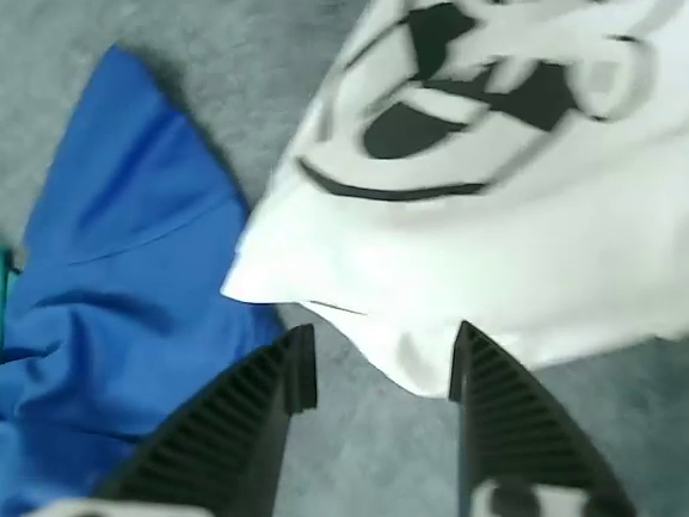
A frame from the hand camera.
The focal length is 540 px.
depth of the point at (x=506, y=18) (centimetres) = 20.1
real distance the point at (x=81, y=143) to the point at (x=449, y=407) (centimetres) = 19.8
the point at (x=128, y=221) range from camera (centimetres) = 24.3
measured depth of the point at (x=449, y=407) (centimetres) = 24.1
